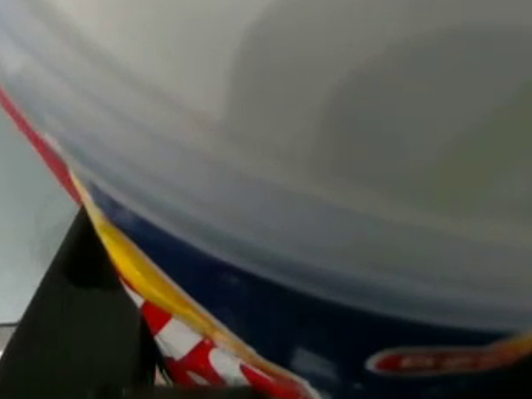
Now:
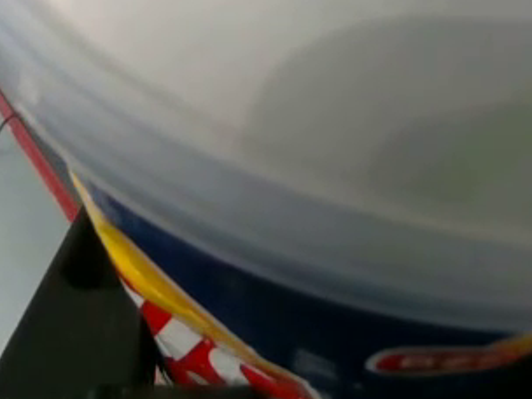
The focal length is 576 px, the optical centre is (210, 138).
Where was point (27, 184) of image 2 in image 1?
[2, 135]
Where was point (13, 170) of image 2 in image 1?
out of view
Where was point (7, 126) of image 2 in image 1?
out of view
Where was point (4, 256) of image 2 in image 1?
out of view
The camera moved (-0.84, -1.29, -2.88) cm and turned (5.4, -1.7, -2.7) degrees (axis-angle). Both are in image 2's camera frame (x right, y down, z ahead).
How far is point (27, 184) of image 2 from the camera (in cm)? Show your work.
In image 1: (2, 135)
Lens distortion: small
Corrected for the turn = (2, 135) rotated by (-5.4, 1.7, 2.7) degrees = (20, 180)
Parallax in x = 20 - 27 = -7 px, too small to triangulate
Depth by eye ~ 133.0 cm
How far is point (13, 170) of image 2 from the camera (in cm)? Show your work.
In image 1: out of view, so can't triangulate
Depth by eye ~ 135.3 cm
